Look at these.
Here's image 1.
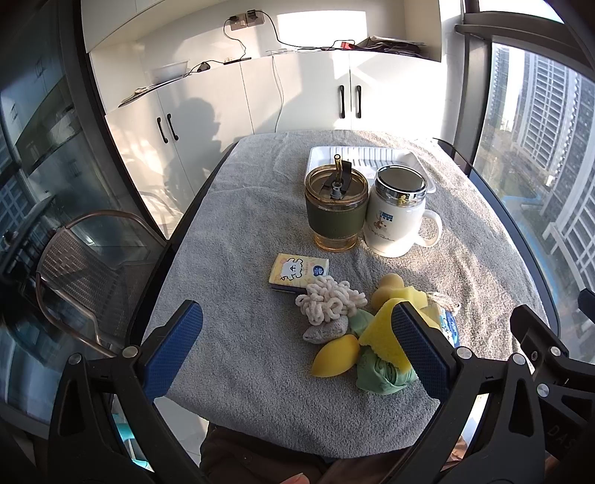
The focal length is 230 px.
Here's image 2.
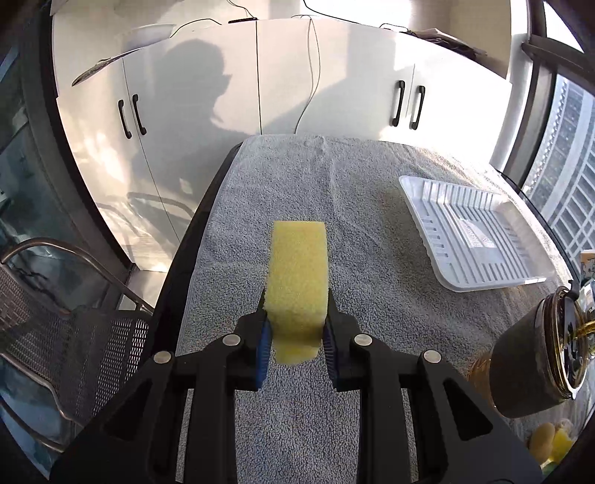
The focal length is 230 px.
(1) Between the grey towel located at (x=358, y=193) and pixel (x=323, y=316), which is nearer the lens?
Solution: Pixel (x=323, y=316).
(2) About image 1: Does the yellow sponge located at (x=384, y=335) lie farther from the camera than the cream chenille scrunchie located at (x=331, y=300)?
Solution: No.
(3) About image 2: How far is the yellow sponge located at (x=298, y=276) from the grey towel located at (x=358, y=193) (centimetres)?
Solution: 24.9 cm.
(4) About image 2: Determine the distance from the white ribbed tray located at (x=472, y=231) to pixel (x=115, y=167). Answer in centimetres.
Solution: 96.5 cm.
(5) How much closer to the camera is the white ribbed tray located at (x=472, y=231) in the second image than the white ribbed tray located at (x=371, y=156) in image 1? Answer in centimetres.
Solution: 27.4 cm.
